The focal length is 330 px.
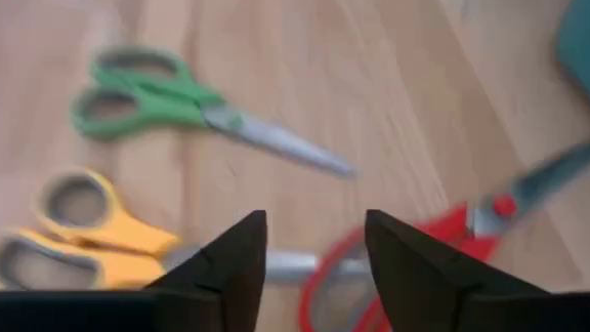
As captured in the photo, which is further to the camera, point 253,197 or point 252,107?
point 252,107

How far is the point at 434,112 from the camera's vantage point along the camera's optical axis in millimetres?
206

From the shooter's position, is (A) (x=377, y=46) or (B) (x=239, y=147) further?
(A) (x=377, y=46)

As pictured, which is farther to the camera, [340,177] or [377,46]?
[377,46]

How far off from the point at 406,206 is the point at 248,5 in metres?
0.19

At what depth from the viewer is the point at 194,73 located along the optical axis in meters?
0.23

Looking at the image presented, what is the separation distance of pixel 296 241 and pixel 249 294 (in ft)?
0.30

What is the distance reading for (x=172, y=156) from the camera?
0.633ft

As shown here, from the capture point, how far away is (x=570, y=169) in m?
0.19

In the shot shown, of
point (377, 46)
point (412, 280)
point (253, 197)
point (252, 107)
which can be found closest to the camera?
point (412, 280)

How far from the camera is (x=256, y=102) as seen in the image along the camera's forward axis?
0.21 m

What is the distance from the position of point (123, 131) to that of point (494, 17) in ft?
0.89

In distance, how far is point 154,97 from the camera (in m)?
0.20

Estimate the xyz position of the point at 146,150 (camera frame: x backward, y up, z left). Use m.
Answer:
(-0.195, 0.009, 0.089)

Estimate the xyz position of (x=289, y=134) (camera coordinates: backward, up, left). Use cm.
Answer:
(-19.7, 1.8, 0.4)

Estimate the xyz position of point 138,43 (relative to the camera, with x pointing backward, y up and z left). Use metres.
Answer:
(-0.239, 0.090, 0.116)

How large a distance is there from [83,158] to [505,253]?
237 mm

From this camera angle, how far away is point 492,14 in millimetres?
247

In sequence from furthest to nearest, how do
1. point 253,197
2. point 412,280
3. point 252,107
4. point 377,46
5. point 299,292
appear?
point 377,46 > point 252,107 > point 253,197 > point 299,292 > point 412,280

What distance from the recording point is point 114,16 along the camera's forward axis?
254 millimetres

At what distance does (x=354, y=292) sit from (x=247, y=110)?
12.3cm

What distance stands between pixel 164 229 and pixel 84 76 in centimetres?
13.5

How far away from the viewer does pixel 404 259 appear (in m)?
0.08
